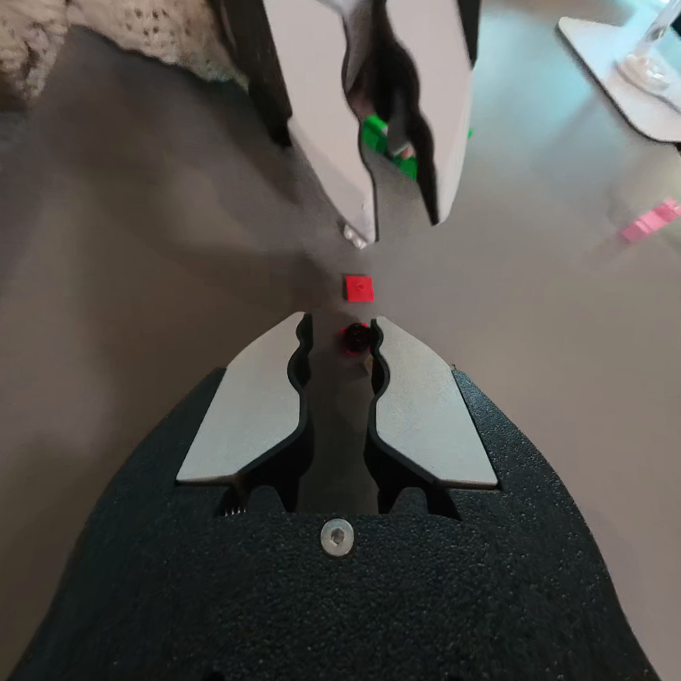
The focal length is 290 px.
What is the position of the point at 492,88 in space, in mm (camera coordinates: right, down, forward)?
(155, -255, 290)

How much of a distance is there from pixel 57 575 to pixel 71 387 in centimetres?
7.2

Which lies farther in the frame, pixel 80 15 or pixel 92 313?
pixel 80 15

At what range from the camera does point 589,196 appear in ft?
0.842

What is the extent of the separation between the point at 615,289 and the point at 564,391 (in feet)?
0.361

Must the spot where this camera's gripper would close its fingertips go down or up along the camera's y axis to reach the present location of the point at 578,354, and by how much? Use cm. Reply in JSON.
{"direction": "down", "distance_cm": 2.0}

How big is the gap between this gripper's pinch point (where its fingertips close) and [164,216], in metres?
0.124

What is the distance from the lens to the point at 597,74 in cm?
33.9

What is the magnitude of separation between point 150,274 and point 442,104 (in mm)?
159

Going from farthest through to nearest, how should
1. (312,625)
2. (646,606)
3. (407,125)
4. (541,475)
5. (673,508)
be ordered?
(673,508), (646,606), (407,125), (541,475), (312,625)

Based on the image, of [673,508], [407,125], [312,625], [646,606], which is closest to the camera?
[312,625]

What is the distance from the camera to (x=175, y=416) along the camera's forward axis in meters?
0.076

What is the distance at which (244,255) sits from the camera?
169mm

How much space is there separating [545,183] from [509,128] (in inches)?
2.69

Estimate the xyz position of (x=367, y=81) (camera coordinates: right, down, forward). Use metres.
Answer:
(0.014, -0.135, 0.149)

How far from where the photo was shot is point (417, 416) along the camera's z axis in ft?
0.253

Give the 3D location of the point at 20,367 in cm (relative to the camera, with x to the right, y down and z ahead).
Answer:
(-14.2, 1.2, 12.7)

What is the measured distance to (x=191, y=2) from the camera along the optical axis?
17.0 cm

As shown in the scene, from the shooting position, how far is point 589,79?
1.115 ft

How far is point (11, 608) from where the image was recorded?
101 mm

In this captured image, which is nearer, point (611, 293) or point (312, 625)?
point (312, 625)

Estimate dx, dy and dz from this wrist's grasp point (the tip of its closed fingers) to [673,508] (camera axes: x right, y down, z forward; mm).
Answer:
(192, 107, 22)

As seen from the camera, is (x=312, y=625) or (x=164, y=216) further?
(x=164, y=216)

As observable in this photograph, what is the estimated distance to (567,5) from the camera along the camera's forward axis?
0.411m

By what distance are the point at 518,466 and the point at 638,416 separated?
0.629 ft

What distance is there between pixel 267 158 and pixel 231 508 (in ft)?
0.705

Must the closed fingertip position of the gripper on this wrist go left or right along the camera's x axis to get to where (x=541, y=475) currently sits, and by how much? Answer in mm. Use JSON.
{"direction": "right", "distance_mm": 44}
